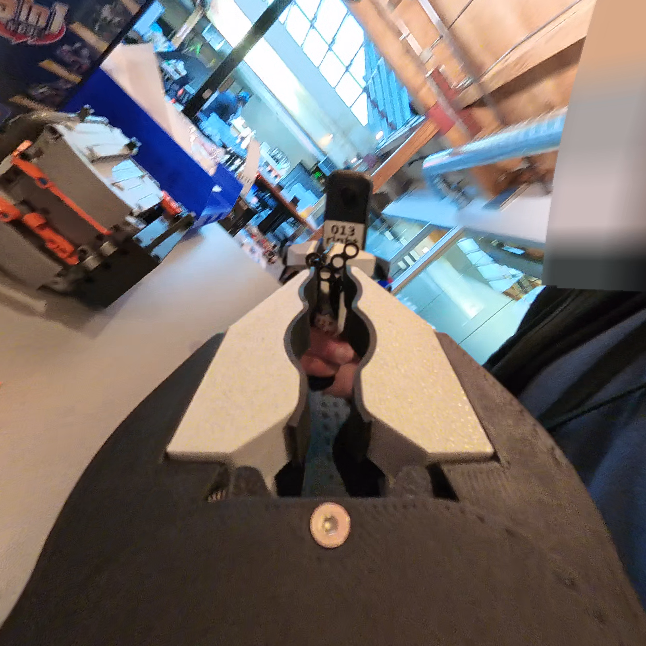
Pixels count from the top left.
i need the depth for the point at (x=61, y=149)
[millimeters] The point at (x=61, y=149) is at a depth of 187 millimeters.
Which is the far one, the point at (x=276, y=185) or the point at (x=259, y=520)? Ranking the point at (x=276, y=185) and the point at (x=259, y=520) by depth, the farther comes out as the point at (x=276, y=185).
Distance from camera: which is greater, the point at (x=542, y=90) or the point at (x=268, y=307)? Seen from the camera, of the point at (x=542, y=90) and the point at (x=268, y=307) the further one is the point at (x=542, y=90).
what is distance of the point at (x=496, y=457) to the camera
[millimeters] Relative to the camera, the point at (x=496, y=457) sits at a depth of 63 millimeters.
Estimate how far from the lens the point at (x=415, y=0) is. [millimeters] From the lens, the point at (x=415, y=0) is about 3141 millimeters away.
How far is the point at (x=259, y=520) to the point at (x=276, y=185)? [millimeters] The real-world distance between the point at (x=259, y=520) and the point at (x=276, y=185) is approximately 3103 millimeters.
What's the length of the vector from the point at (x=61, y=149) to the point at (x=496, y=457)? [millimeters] Between the point at (x=61, y=149) and the point at (x=496, y=457), the distance is 259 millimeters.
